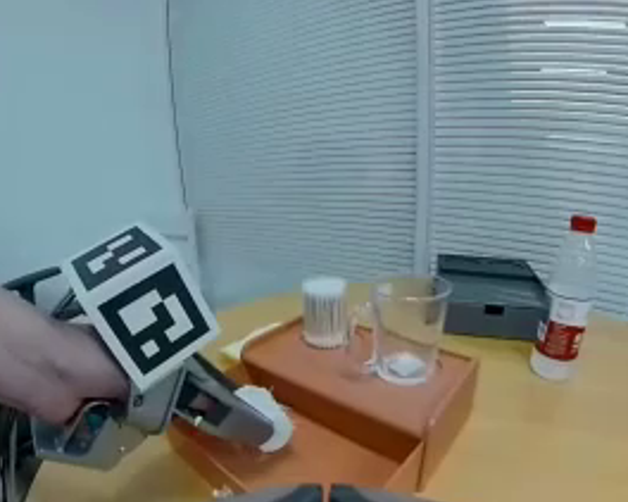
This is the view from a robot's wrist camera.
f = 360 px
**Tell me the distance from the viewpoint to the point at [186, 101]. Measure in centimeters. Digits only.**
147.3

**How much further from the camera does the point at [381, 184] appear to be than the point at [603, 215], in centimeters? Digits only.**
34.2

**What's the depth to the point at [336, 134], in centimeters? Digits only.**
108.8

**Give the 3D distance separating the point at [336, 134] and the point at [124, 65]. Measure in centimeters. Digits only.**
115.9

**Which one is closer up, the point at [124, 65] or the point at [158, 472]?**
point at [158, 472]

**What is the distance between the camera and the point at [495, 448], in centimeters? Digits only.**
31.7

